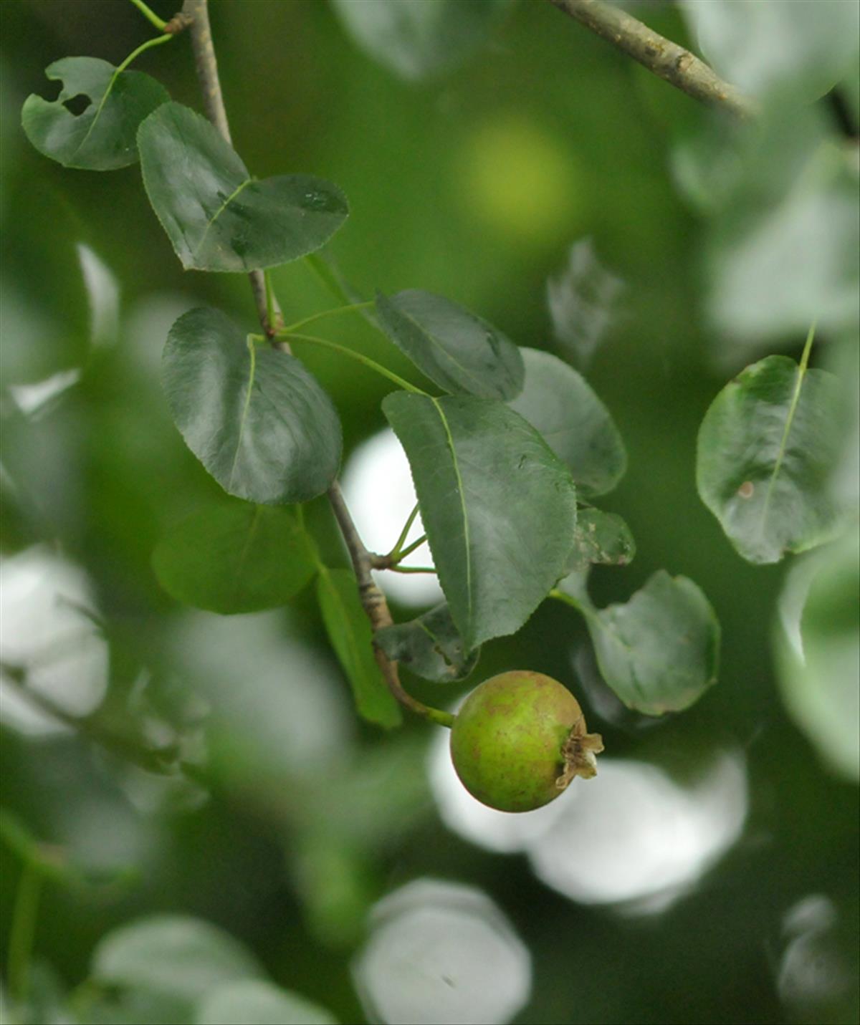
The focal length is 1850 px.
> How far away from the viewer does the green leaf located at x=487, y=506 sit in mm? Leave out the unit.
358
> Roughly how far is the leaf midrib located at x=461, y=506 from the thin twig located at x=378, y=608 in the actual scene in mm? Leave out the unit.
59
> Depth reading at the unripe pear located at x=521, y=741 in mm? Leave out the unit.
371
> What's the depth of the leaf midrib located at x=461, y=506 in this frame in mm? Leave out the unit.
356
> What's the additional depth of the surface at x=443, y=357 compared with the surface at x=835, y=211 in mm? Leave out the unit.
80
> What depth does the camera see the surface at x=739, y=488 at in mm? Leave out the unit.
402
> Camera distance of the thin twig located at x=378, y=608 in mm? Leave out the unit.
407
> How much distance lies between the leaf petiole located at x=354, y=356 and the green leaf located at x=487, y=506, point to point in mm? Leave out the unit.
64
